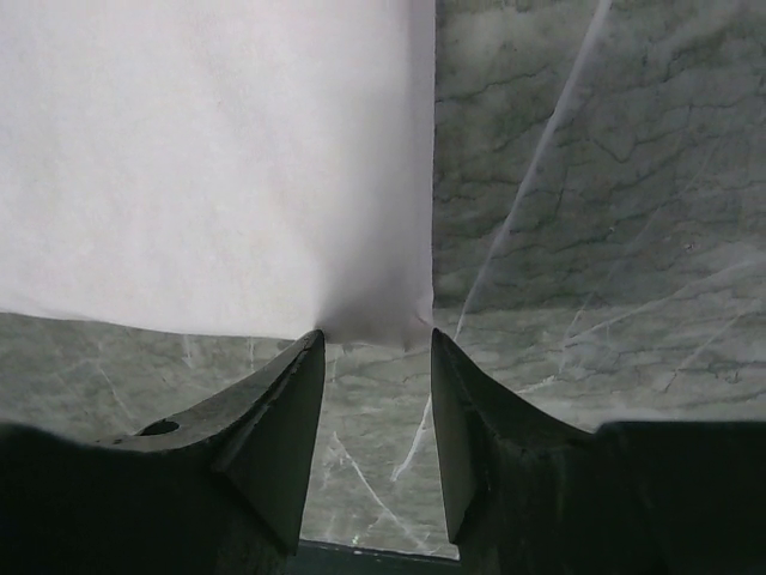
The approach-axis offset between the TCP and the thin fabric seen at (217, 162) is 2.7 centimeters.
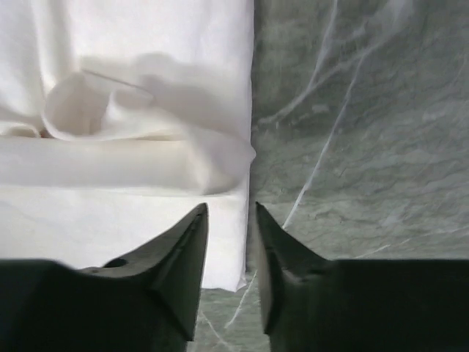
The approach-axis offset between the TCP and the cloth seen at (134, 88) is 4.4 centimeters.
